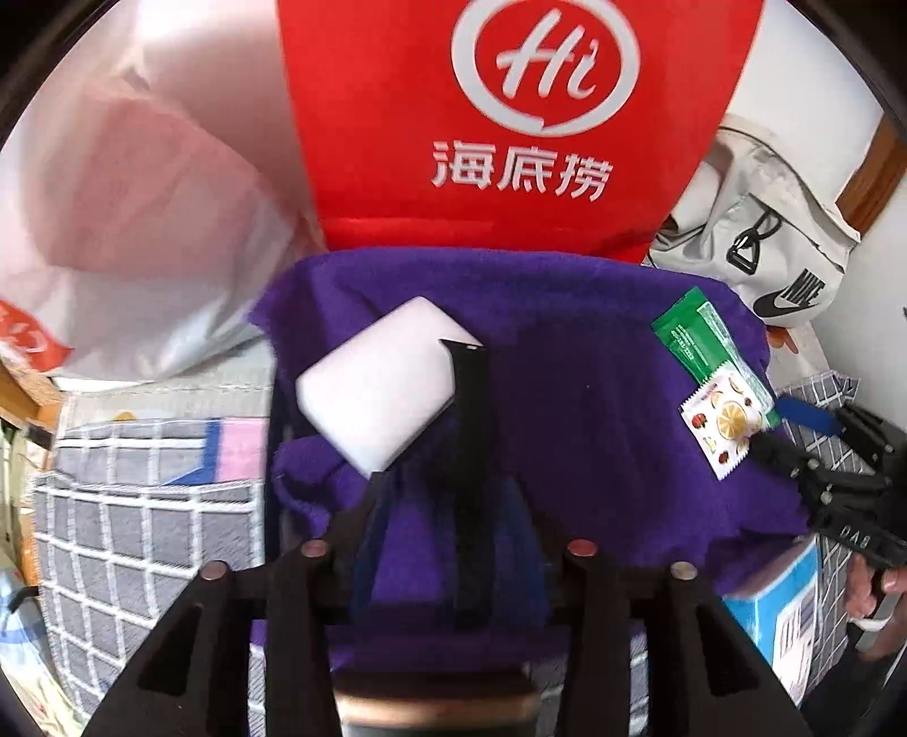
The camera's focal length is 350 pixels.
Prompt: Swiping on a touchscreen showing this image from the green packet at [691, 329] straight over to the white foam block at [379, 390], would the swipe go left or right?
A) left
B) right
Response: A)

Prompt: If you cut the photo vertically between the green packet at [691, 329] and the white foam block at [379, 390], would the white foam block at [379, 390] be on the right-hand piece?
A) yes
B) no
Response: B)

